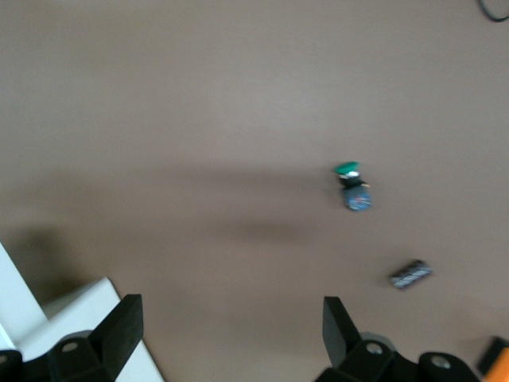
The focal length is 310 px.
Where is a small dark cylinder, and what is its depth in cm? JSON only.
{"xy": [409, 273], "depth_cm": 52.6}
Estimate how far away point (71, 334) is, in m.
0.46
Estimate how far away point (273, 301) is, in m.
0.58
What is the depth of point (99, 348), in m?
0.11
